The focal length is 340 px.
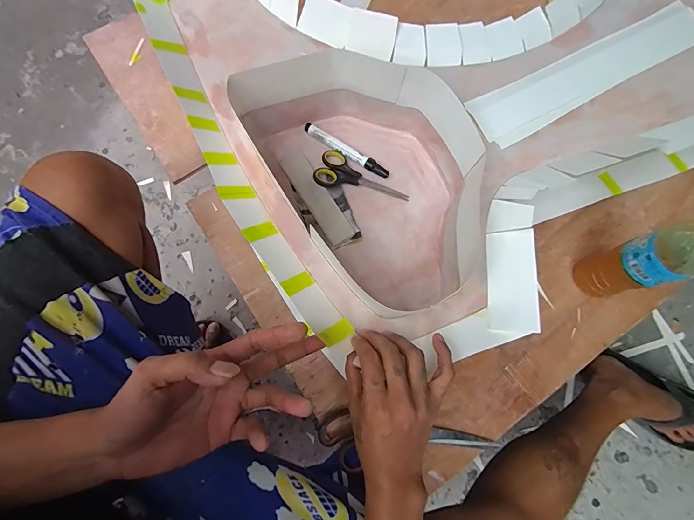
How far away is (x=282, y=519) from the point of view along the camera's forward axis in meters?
0.360

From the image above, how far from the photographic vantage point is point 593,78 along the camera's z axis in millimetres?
455

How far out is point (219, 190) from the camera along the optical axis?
0.383 m

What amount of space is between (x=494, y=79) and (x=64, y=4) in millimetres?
1250

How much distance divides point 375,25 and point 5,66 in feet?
3.528

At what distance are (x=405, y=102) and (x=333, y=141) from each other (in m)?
0.115

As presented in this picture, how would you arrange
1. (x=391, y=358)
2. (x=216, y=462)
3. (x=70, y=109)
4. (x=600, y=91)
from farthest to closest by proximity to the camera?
(x=70, y=109) → (x=600, y=91) → (x=216, y=462) → (x=391, y=358)

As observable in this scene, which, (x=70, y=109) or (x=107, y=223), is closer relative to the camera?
(x=107, y=223)

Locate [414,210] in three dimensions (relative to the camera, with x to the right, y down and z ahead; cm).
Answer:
(9.7, -7.2, 49.4)

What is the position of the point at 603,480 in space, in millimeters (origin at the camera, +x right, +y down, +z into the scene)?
(506, 436, 675)

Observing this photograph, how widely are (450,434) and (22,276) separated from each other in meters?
0.533

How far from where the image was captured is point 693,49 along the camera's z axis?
0.469 m

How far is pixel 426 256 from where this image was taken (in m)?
0.474

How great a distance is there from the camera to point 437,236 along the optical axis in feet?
1.578

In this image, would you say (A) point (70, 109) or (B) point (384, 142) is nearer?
(B) point (384, 142)

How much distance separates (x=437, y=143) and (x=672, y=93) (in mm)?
313

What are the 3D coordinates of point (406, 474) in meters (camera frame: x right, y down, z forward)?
(0.054, 0.195, 0.311)

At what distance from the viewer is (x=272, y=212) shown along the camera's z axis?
403 mm

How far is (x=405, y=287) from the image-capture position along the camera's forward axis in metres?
0.465

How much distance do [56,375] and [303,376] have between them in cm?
27.5

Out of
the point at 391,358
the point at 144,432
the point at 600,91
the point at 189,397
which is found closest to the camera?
the point at 144,432

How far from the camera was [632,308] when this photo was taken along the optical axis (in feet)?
1.696

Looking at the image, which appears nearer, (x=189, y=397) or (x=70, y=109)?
(x=189, y=397)
